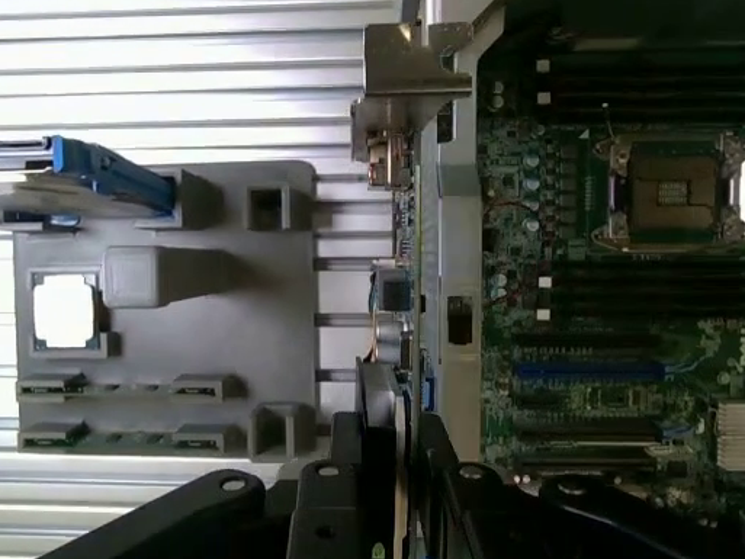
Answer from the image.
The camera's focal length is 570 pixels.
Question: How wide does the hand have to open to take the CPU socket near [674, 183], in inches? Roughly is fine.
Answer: 3 in

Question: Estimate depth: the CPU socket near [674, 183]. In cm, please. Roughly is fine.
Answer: 37 cm

